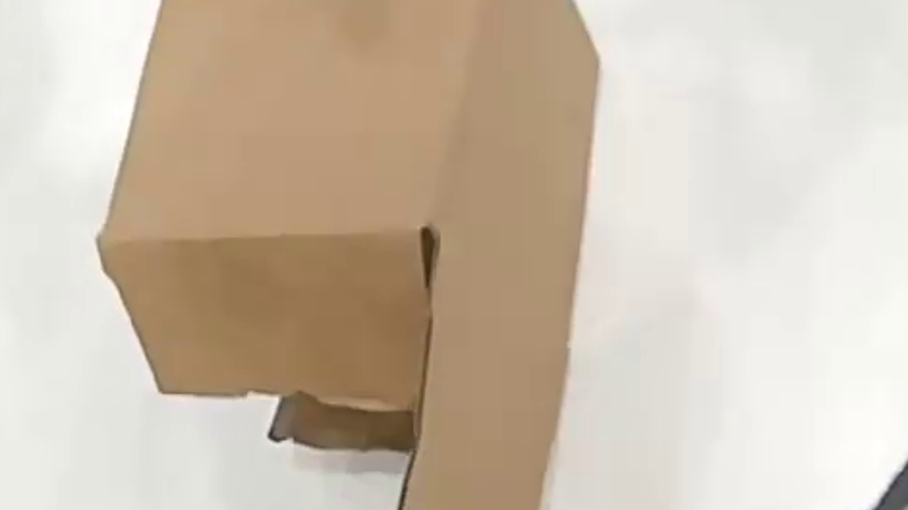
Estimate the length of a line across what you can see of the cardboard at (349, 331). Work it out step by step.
Actual span ≈ 10.2 cm
Edges: (127, 309), (567, 353)
Apparent span = √((567 - 127)² + (353 - 309)²) = 442 px
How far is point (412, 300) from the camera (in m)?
0.172
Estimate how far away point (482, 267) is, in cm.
18.3
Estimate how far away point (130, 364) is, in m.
0.303
